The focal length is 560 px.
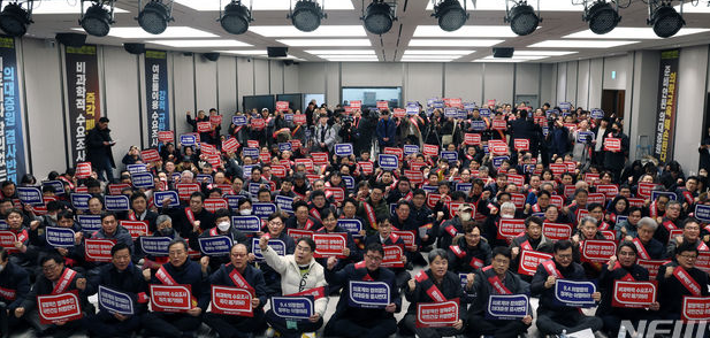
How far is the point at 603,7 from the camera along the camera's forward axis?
19.4 ft

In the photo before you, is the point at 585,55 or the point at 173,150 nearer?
the point at 173,150

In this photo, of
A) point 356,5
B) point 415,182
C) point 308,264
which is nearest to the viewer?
point 308,264

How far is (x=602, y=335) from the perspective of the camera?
5648 millimetres

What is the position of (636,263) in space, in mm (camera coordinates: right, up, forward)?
(2998, -1010, 5813)

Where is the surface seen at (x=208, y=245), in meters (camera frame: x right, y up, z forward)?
(-1.72, -0.90, 6.65)

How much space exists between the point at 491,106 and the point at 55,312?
1875 cm

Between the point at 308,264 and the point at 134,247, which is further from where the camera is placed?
the point at 134,247

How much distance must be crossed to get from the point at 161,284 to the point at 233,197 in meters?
2.86

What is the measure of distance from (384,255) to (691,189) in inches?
225

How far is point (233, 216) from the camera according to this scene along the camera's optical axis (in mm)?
7581

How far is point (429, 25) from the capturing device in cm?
926

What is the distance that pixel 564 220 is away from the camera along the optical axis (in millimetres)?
7687

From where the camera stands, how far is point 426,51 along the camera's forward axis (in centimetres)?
1595

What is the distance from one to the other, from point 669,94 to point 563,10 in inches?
361

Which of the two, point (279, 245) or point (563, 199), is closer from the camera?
point (279, 245)

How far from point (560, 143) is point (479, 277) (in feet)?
32.7

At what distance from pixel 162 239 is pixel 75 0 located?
3.43 m

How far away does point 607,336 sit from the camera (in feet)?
18.4

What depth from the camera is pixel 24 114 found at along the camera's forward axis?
11.5 meters

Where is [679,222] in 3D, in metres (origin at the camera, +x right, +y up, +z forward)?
(4.35, -0.72, 7.30)

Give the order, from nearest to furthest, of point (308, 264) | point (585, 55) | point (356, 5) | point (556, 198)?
1. point (308, 264)
2. point (356, 5)
3. point (556, 198)
4. point (585, 55)

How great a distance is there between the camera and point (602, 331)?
18.7 ft
